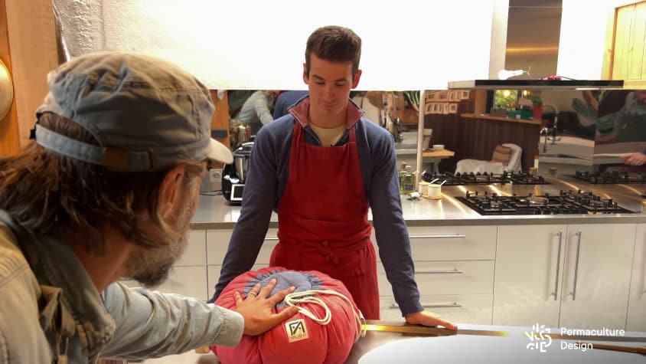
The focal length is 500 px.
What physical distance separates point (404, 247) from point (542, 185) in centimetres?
192

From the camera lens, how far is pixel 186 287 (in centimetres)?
246

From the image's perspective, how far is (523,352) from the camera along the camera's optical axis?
113 centimetres

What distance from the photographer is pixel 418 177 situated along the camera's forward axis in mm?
3076

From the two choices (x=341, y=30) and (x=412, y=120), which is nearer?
(x=341, y=30)

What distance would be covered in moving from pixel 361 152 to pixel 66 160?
3.43ft

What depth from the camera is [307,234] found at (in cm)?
161

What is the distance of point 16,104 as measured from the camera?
1.25m

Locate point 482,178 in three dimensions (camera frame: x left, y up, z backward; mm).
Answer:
(-989, 24, -3125)

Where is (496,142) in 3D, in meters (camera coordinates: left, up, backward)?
(-1.05, 0.24, -3.06)

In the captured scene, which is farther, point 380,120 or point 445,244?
point 380,120

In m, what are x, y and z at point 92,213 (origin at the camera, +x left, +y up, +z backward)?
(0.30, -0.04, -0.65)

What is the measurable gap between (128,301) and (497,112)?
2.60m

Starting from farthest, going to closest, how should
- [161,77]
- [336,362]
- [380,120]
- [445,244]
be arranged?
1. [380,120]
2. [445,244]
3. [336,362]
4. [161,77]

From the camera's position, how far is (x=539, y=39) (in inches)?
114

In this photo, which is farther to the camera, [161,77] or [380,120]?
[380,120]

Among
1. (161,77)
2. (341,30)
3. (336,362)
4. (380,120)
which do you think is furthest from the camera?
(380,120)

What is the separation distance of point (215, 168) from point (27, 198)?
7.89 ft

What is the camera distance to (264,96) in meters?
2.88

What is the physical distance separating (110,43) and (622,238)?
2893 millimetres

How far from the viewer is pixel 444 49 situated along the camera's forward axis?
2.99m

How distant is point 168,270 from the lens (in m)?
0.84

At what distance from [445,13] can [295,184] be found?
6.12 feet
